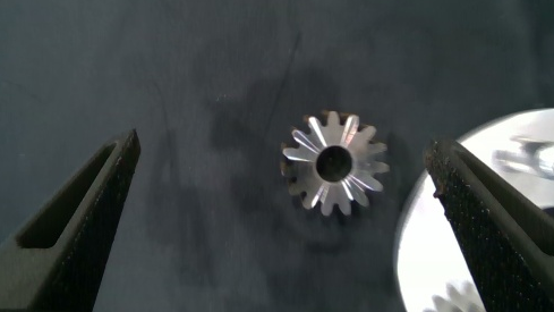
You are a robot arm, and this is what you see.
depth to the spot at (354, 266) (inches): 7.2
greater camera distance (the spot at (501, 264), the spot at (207, 86)): spot at (207, 86)
Euclidean the spot at (354, 266)–the spot at (53, 99) (inches): 6.5
the spot at (230, 127) to the spot at (512, 150) dist (inches): 5.0
depth at the spot at (64, 132) (inches): 6.7
camera range to the spot at (230, 127) (inches): 6.7
